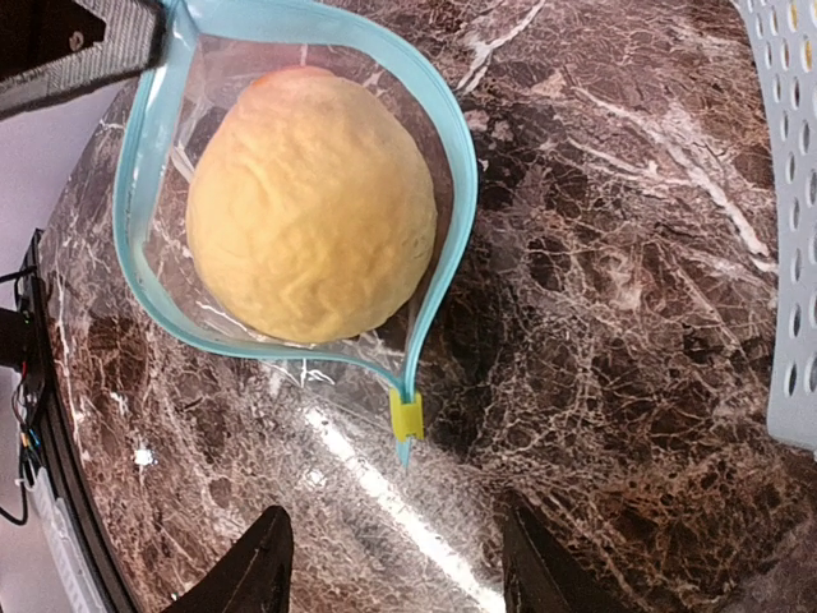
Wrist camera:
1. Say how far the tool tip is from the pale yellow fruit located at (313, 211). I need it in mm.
roughly 76 mm
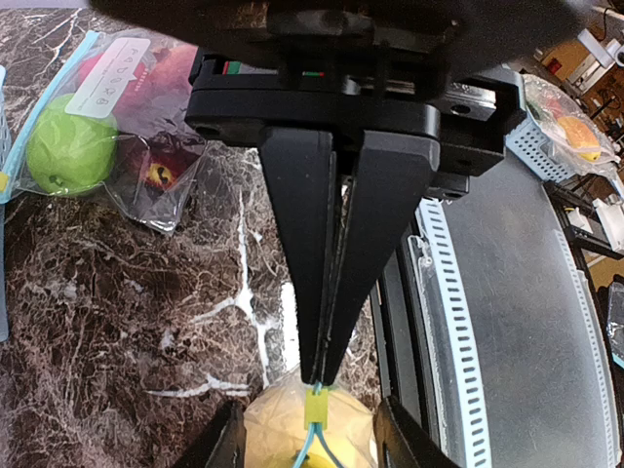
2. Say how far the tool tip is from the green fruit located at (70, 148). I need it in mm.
roughly 211 mm
